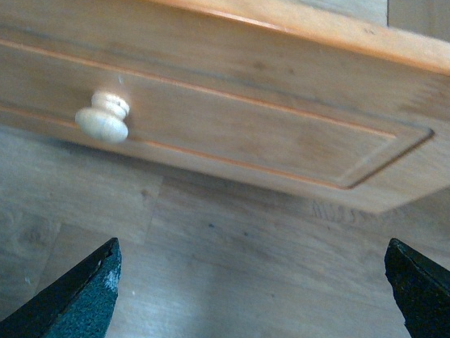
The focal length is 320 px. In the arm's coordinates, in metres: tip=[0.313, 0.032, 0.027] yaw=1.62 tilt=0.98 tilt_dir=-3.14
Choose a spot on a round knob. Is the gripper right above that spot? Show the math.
Round knob: at (100, 121)
Where the gripper would land: (203, 309)
Offset right in the picture ≈ -0.065 m
Offset up in the picture ≈ 0.066 m
Picture right, in the arm's axes = (cos(yaw), sin(yaw)) = (cos(1.62), sin(1.62)) = (-0.049, 0.999)
Picture up, in the arm's axes = (-sin(yaw), cos(yaw)) = (-0.999, -0.049)
Move = offset right · picture right + offset up · picture up = -0.065 · (-0.049, 0.999) + 0.066 · (-0.999, -0.049) = (-0.063, -0.068) m
New position = tip + move = (0.313, 0.032) + (-0.063, -0.068) = (0.250, -0.036) m
Length of the move = √((-0.063)² + (-0.068)²) = 0.093 m
Lined up (within 0.02 m)? 0.093 ≥ 0.02, so no
